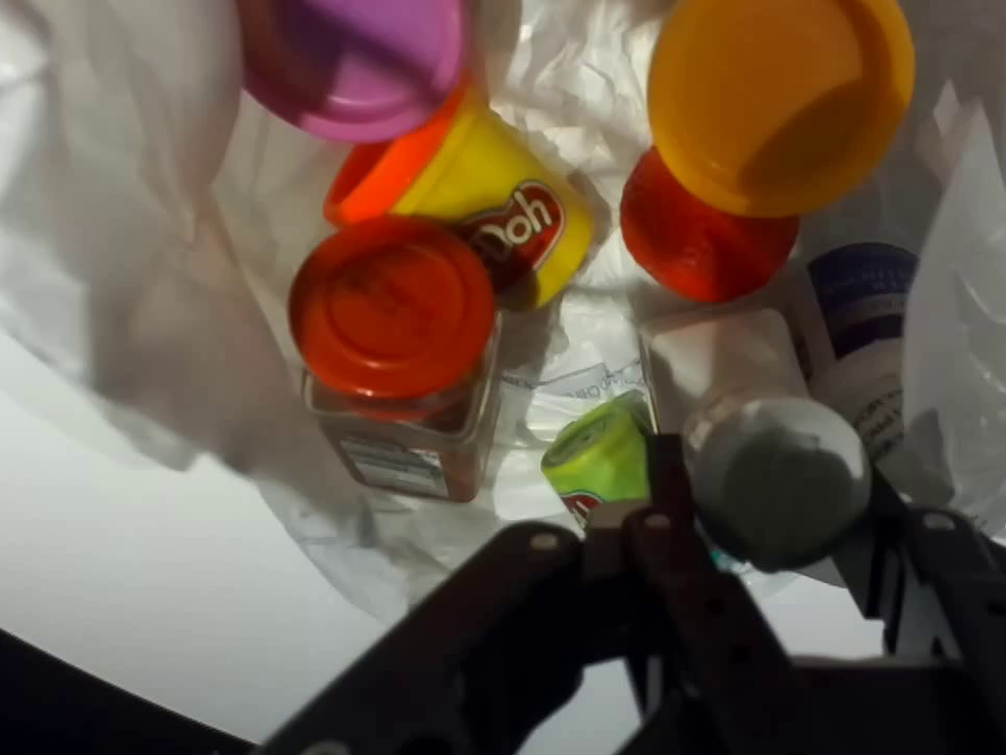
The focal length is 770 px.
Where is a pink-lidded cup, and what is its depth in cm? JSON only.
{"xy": [358, 72], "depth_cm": 15.0}
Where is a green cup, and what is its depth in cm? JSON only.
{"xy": [599, 456], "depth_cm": 22.9}
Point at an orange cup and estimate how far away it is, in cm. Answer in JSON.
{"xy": [779, 100], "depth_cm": 14.9}
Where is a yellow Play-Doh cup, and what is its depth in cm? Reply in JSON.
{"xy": [510, 209], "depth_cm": 18.3}
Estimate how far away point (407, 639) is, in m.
0.097
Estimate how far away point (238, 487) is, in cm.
31.7
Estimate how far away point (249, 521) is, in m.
0.331
